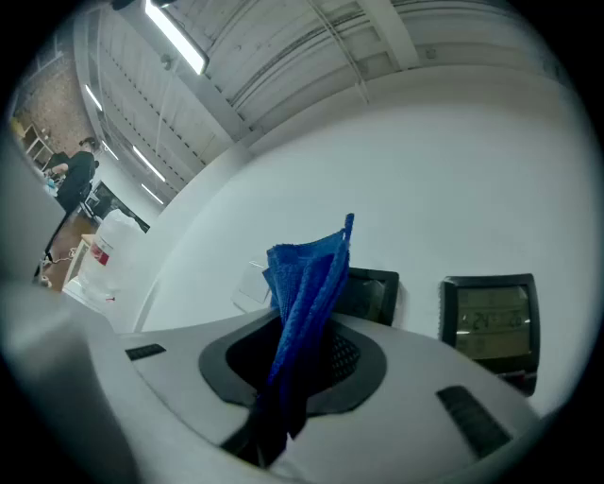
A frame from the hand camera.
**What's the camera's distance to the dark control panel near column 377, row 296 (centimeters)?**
9.3 centimeters

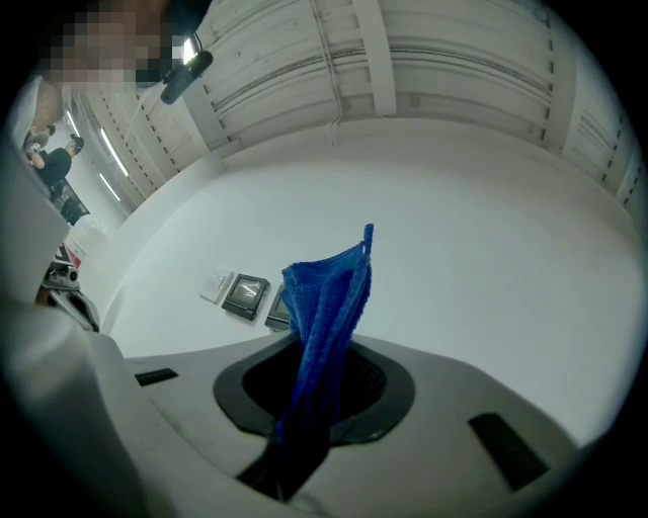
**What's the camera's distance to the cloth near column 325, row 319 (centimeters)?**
7.1 centimeters

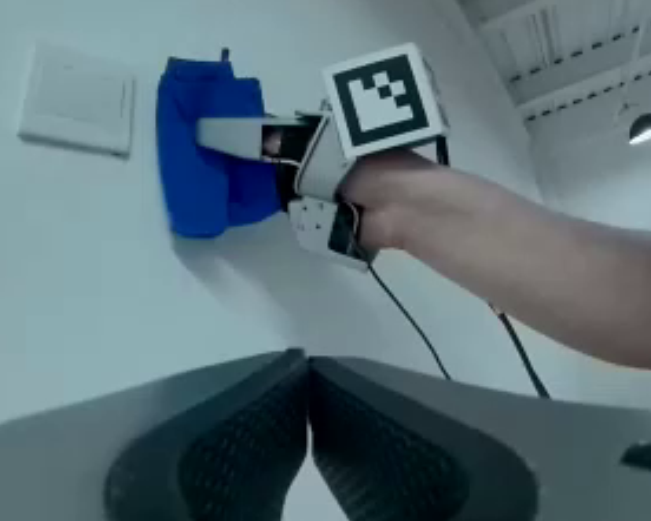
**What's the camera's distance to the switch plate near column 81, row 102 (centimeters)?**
21.4 centimeters

